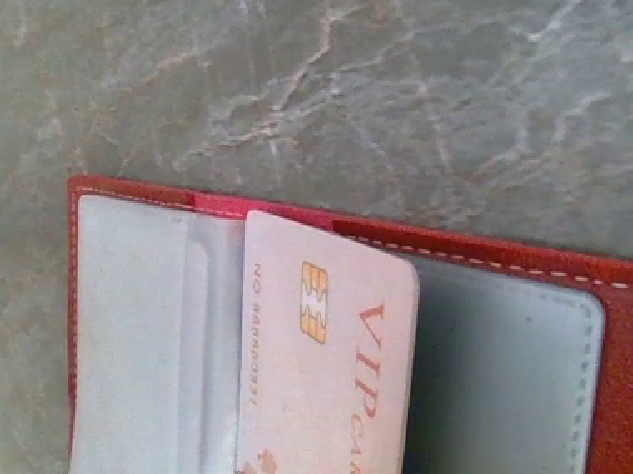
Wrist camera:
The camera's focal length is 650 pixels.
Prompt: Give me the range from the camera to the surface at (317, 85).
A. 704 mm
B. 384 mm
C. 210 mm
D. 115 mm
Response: D

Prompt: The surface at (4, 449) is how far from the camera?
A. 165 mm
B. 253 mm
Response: B

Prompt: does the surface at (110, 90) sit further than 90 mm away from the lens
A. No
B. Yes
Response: B

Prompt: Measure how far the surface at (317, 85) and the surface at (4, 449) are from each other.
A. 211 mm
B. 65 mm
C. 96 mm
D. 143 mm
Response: A

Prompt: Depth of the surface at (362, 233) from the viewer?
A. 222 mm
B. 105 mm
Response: B

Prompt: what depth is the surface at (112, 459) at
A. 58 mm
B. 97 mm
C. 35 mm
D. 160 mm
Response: D

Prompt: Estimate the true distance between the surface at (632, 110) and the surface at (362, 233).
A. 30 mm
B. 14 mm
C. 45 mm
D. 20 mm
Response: C

